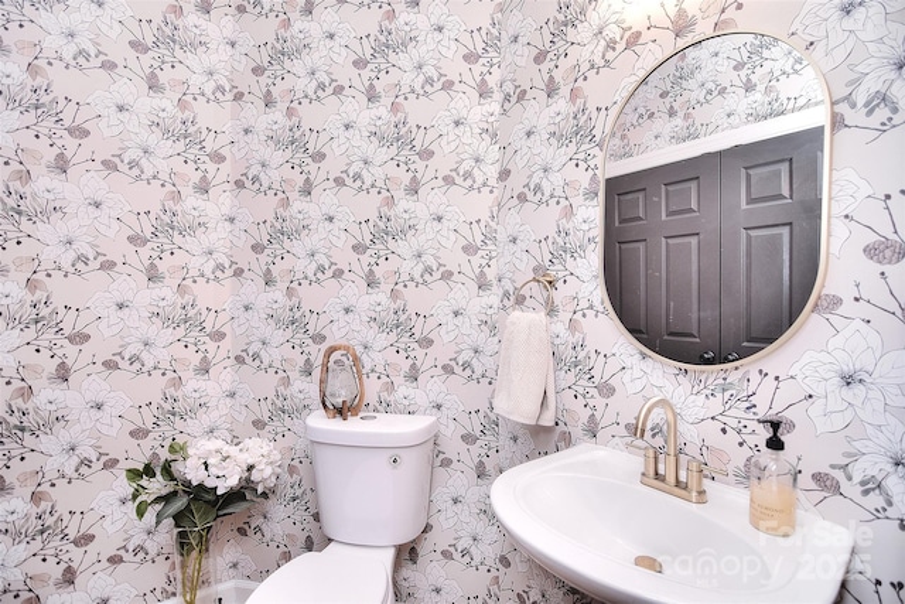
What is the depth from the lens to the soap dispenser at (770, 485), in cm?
75.9
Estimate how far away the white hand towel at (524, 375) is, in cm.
122.4
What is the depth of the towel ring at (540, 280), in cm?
129.1
